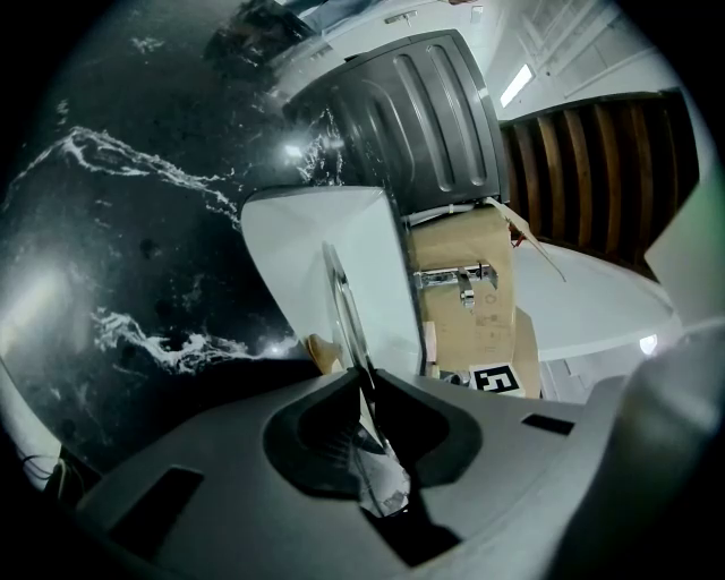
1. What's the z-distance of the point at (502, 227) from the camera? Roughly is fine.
The depth is 329 millimeters.
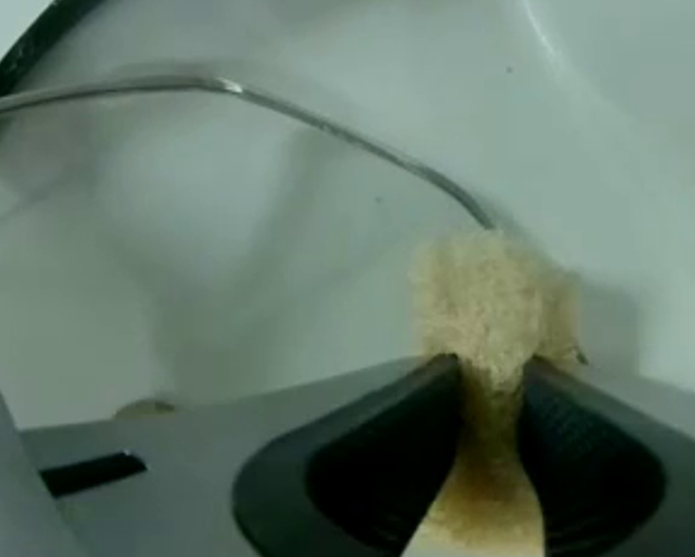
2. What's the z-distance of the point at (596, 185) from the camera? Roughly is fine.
The depth is 121 millimeters.
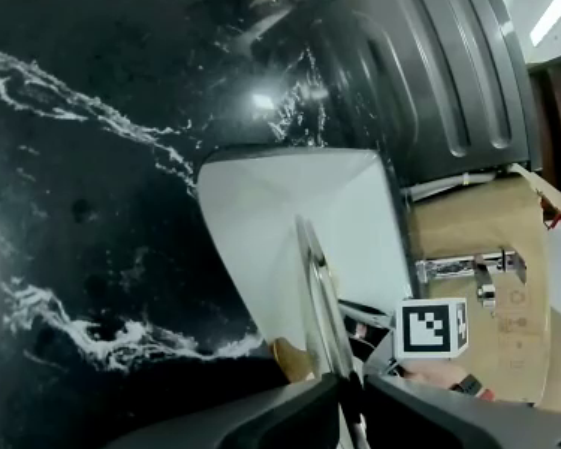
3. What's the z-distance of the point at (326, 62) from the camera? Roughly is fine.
The depth is 183 millimeters.
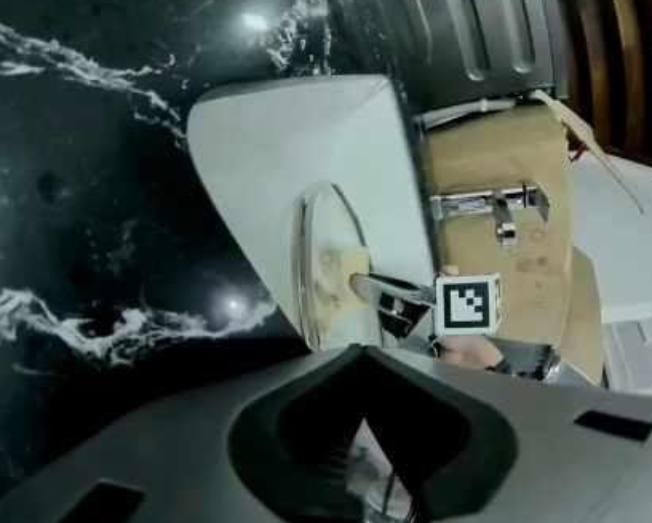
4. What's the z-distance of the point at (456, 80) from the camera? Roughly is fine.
The depth is 361 millimeters.
